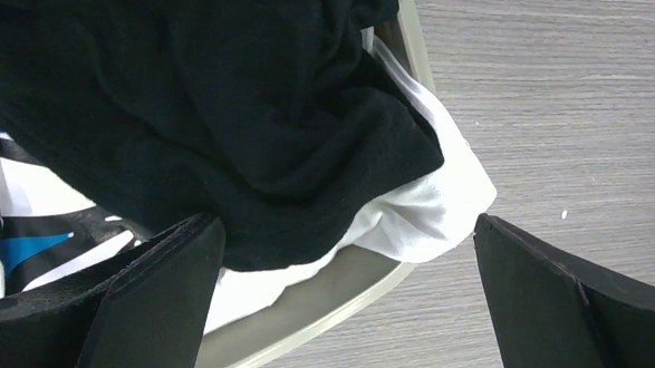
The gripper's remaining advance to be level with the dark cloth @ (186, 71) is 3.1 cm.
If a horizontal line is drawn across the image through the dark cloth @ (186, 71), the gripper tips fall below it.
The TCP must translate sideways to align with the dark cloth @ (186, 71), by 5.1 cm to the left.
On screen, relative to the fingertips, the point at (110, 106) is higher.
